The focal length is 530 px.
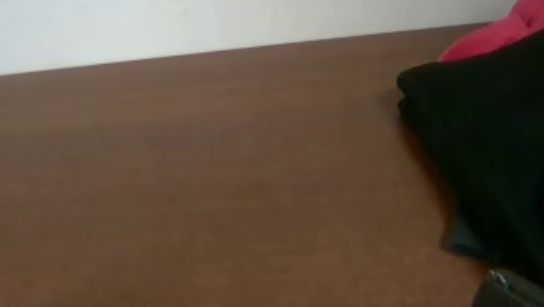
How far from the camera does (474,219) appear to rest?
348 mm

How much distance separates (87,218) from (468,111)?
296 mm

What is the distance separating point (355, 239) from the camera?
355 millimetres

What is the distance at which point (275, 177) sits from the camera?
1.363ft

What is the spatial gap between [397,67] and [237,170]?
0.722 feet

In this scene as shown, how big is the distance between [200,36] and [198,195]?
27.1cm

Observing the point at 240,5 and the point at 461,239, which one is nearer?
the point at 461,239

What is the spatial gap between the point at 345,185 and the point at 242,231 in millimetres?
85

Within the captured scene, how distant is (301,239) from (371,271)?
0.051m

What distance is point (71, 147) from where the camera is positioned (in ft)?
1.579

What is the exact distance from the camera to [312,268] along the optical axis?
33.7 cm

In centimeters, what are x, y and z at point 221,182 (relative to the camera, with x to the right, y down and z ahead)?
(-4.0, 2.2, 41.8)

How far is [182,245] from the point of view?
363 millimetres

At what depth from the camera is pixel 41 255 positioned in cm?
36.6

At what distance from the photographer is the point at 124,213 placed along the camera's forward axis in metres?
0.396

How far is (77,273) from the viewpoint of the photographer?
1.145 ft

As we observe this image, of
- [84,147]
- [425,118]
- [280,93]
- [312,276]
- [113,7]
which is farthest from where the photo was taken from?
[113,7]

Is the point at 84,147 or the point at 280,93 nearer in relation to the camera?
the point at 84,147

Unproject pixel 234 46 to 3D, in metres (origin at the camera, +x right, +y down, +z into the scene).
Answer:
(-0.045, -0.128, 0.624)

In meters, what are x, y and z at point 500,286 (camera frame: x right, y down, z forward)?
(0.037, 0.022, 0.094)

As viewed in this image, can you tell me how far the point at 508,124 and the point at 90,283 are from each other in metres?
0.306

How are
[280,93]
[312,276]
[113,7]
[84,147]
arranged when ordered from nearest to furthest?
[312,276]
[84,147]
[280,93]
[113,7]

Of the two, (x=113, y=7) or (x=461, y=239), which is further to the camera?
(x=113, y=7)
